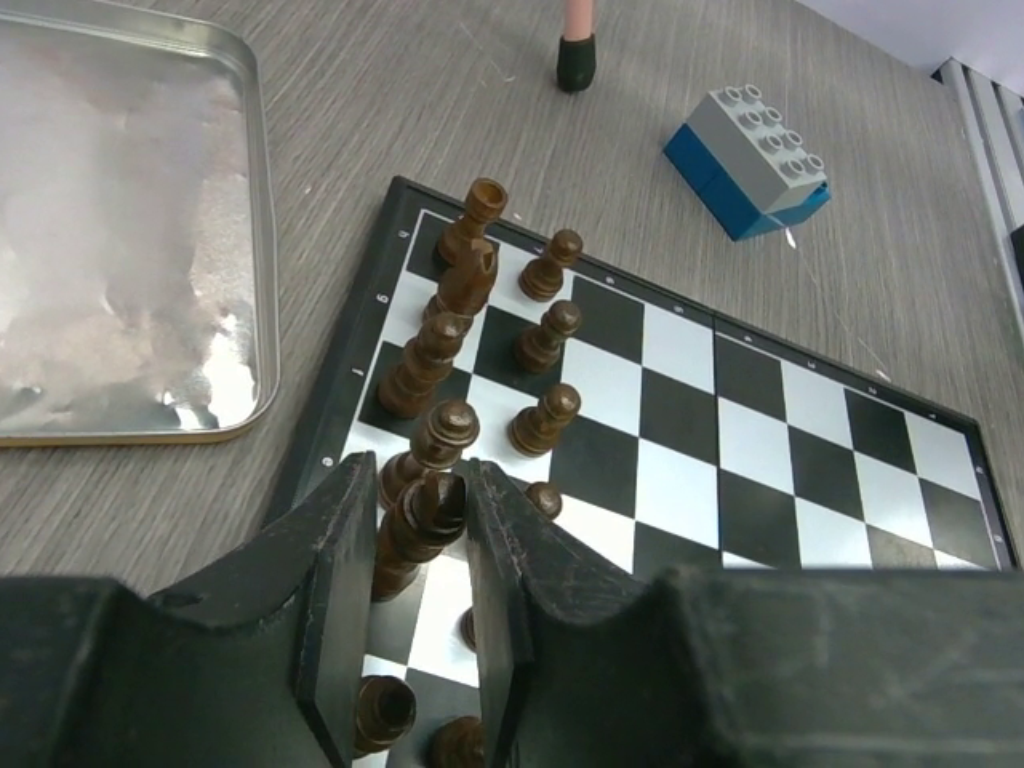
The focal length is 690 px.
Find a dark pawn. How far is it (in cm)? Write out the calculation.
Location: (538, 348)
Edge pixels: (522, 365), (578, 309)
Apparent span = √((578 − 522)² + (365 − 309)²) = 79 px
Physical span ≈ 2.7 cm
Distance from the camera = focal length × physical span ÷ apparent span = 690 × 2.7 ÷ 79 = 23.6 cm
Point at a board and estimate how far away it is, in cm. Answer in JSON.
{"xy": [744, 456], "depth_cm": 25.1}
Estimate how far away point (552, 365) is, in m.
0.239
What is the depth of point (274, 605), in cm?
7.0
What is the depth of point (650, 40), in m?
0.420
